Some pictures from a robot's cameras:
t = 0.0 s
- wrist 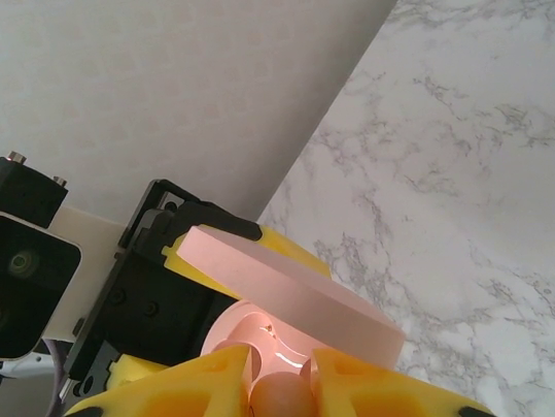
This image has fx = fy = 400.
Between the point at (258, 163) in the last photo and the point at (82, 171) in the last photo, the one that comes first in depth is the point at (82, 171) in the last photo.
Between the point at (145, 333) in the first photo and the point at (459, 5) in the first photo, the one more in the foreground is the point at (145, 333) in the first photo.
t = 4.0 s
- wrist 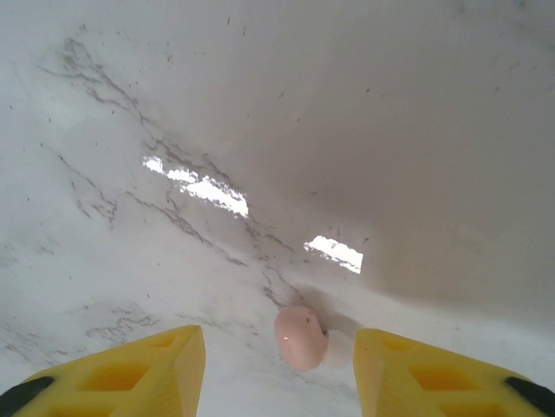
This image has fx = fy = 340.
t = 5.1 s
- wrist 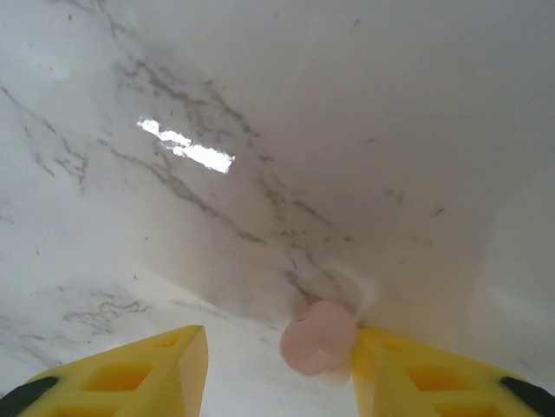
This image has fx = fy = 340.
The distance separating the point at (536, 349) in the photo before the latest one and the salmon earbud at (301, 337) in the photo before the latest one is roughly seven centimetres.
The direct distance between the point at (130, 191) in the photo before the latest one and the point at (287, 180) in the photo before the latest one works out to six centimetres.
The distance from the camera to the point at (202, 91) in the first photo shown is sixty-four centimetres.
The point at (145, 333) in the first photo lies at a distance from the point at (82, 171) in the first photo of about fifty-four centimetres.
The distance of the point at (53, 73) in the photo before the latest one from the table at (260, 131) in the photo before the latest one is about seven centimetres.
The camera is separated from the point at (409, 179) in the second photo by nine centimetres.
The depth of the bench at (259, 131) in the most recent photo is seven centimetres.
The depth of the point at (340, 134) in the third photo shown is seven centimetres.
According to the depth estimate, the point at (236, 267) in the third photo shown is nine centimetres from the camera.
